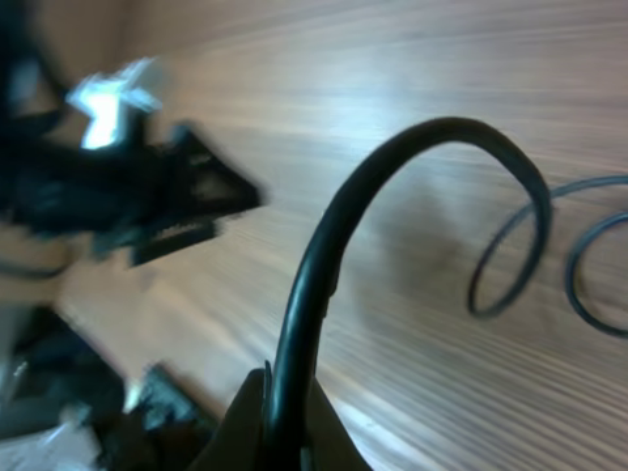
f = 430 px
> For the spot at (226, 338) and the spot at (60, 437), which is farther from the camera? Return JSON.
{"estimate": "spot at (226, 338)"}
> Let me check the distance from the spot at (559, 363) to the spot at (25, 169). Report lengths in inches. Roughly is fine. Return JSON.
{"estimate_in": 14}
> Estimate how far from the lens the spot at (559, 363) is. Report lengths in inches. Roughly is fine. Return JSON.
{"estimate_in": 12}
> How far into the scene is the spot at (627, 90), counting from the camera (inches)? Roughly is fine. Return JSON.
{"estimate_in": 12}
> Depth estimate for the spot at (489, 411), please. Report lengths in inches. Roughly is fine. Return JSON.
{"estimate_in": 13}
